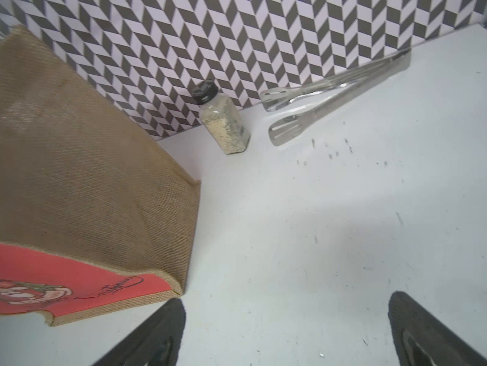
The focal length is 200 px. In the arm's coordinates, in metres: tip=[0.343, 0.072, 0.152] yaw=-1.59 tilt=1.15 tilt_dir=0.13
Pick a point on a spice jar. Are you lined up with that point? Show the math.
Spice jar: at (220, 118)
Spot straight below the gripper: (312, 333)
Gap right in the image ~ -0.106 m
Gap up in the image ~ 0.273 m
Image right, in the arm's axes = (cos(yaw), sin(yaw)) = (cos(-1.59), sin(-1.59)) = (-0.019, -1.000)
Image up, in the arm's axes = (-sin(yaw), cos(yaw)) = (1.000, -0.019)
Move = gap right * image right + gap up * image up = -0.106 * (-0.019, -1.000) + 0.273 * (1.000, -0.019) = (0.275, 0.101) m
New position = tip + move = (0.343, 0.072) + (0.275, 0.101) = (0.618, 0.173) m
Distance to move = sqrt(0.275**2 + 0.101**2) = 0.293 m
Lined up (within 0.02 m)? 0.293 >= 0.02, so no
